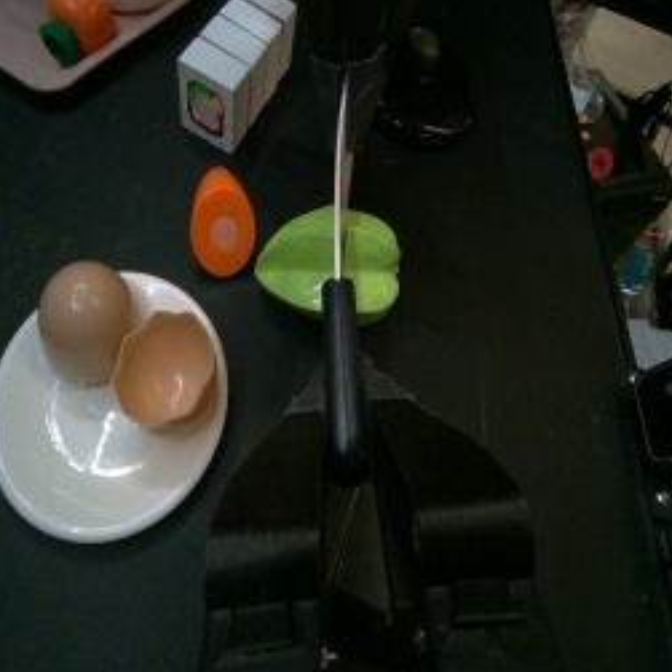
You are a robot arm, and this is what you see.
### Compute the depth of the white plate at pixel (46, 424) in camera coordinates. [meters]
0.199

### Could you check if the spot at (97, 614) is closer to the camera than 0.1 m? Yes or no?
no

### I'd like the distance from the camera to the spot at (36, 210). [meters]
0.251

